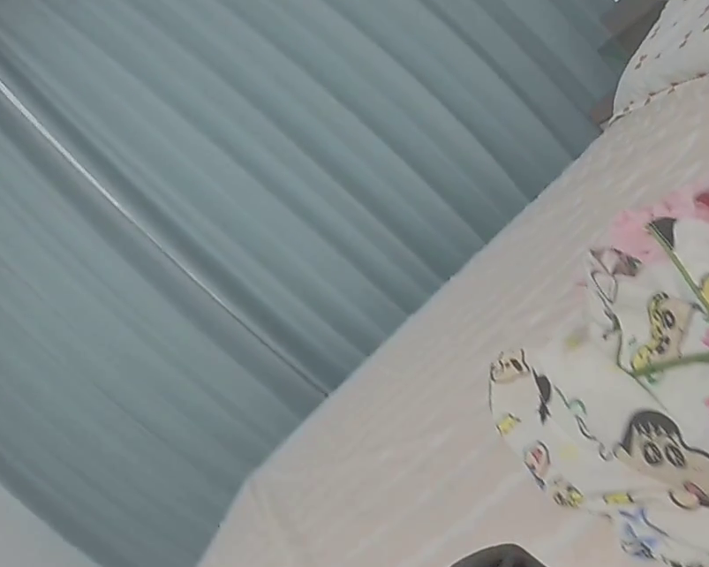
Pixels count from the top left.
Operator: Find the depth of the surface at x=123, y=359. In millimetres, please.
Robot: Approximately 1799 mm
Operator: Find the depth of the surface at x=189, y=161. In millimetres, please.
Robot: Approximately 1605 mm
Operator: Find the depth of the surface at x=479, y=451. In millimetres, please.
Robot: Approximately 370 mm
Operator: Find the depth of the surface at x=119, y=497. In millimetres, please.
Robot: Approximately 1949 mm
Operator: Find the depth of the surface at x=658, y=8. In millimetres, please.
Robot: Approximately 1086 mm
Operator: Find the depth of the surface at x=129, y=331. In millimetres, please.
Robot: Approximately 1769 mm
